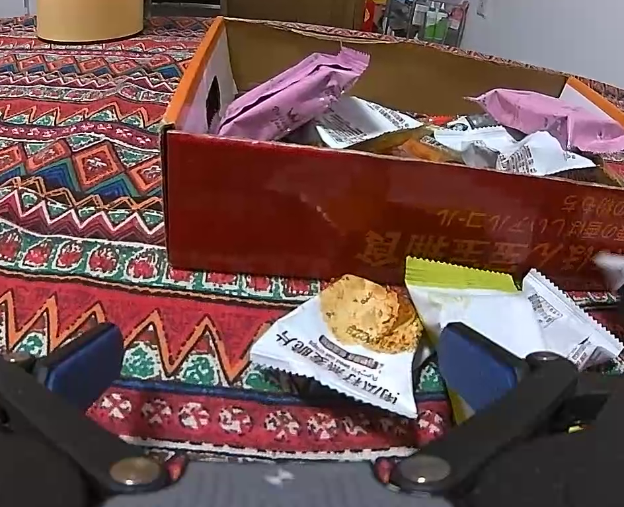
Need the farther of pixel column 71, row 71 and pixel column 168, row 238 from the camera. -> Pixel column 71, row 71
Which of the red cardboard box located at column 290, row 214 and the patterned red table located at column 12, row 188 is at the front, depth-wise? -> The red cardboard box
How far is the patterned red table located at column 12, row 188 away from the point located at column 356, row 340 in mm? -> 208 millimeters
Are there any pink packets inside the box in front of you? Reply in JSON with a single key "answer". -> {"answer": "yes"}
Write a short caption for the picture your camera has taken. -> Snack packets in and around a red box
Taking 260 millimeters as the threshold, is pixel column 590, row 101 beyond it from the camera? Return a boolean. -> True
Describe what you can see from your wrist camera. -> An open red cardboard box holding pink and white snack packets sits on a colorful patterned cloth. A few more packets lie in front of the box, close to my two gripper fingers, which have blue pads. In the background there is a round tan object and part of a rack.
